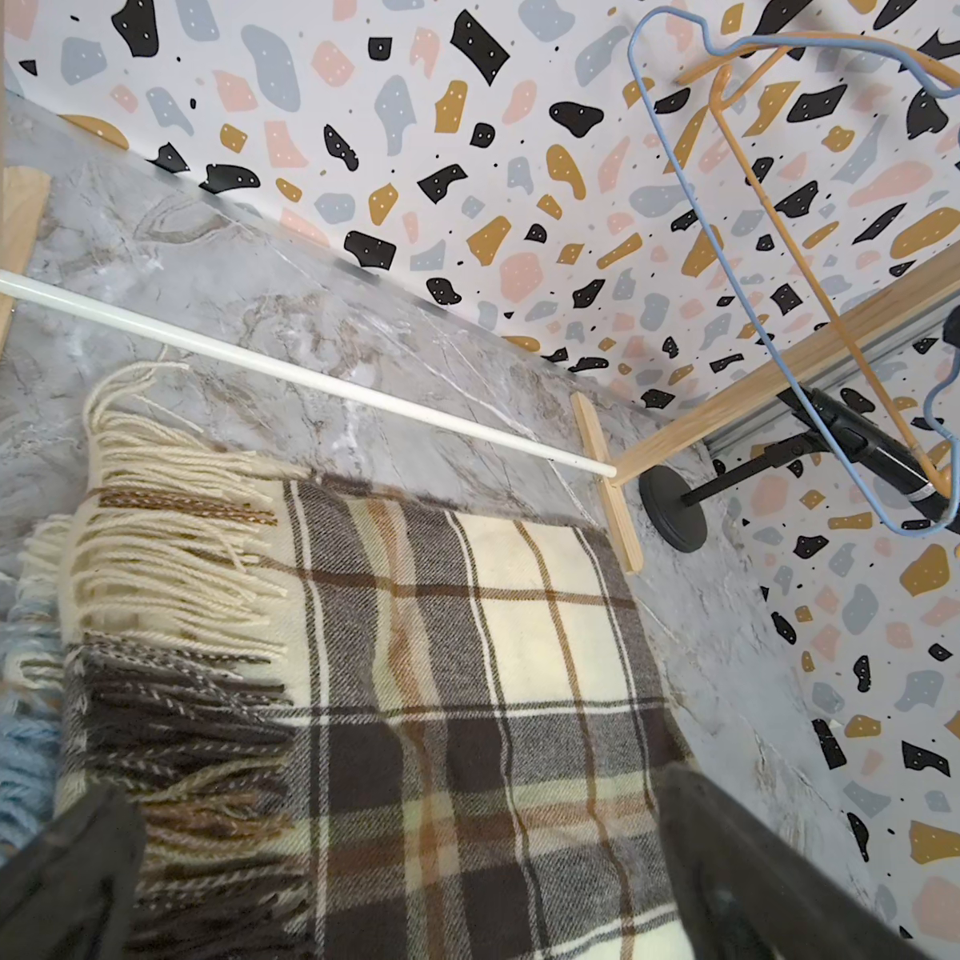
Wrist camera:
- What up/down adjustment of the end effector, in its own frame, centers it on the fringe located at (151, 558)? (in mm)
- 57 millimeters down
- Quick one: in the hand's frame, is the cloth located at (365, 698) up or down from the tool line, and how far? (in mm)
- 141 millimeters down
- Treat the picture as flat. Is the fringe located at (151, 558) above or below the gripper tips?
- above
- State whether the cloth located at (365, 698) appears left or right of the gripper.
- left
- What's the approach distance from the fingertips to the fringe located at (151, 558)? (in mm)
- 164 millimeters
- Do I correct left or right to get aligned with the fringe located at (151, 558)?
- left
